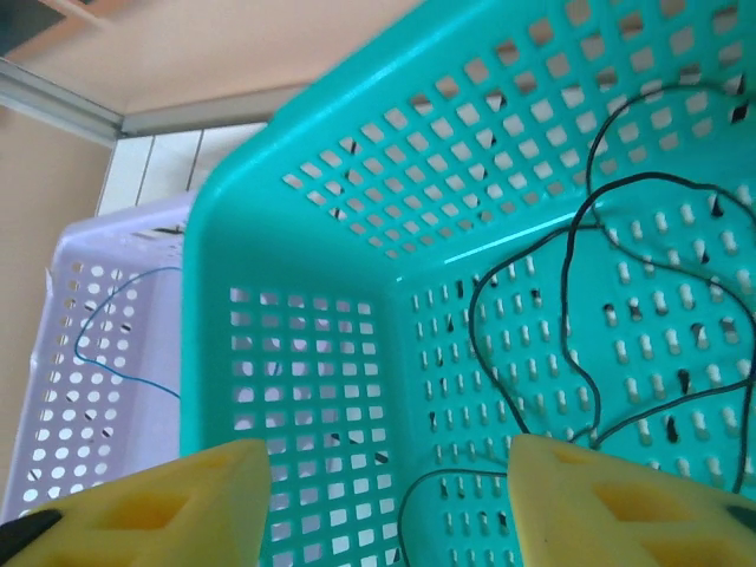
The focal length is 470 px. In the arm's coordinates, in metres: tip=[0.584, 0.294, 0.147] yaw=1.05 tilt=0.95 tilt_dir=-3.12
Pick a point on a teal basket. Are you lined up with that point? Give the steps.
Teal basket: at (345, 235)
Spot straight below the gripper: (569, 445)
Offset right in the image ≈ -0.076 m
Offset up in the image ≈ 0.096 m
Image right, in the arm's axes = (cos(yaw), sin(yaw)) = (cos(1.05), sin(1.05)) = (0.498, 0.867)
Image up, in the arm's axes = (-sin(yaw), cos(yaw)) = (-0.867, 0.498)
Move = offset right × image right + offset up × image up = -0.076 × (0.498, 0.867) + 0.096 × (-0.867, 0.498) = (-0.121, -0.018) m
Goal = tip + move = (0.584, 0.294) + (-0.121, -0.018) = (0.463, 0.276) m
Distance to move = √((-0.121)² + (-0.018)²) = 0.122 m
Lined up (within 0.02 m)? 0.122 ≥ 0.02, so no
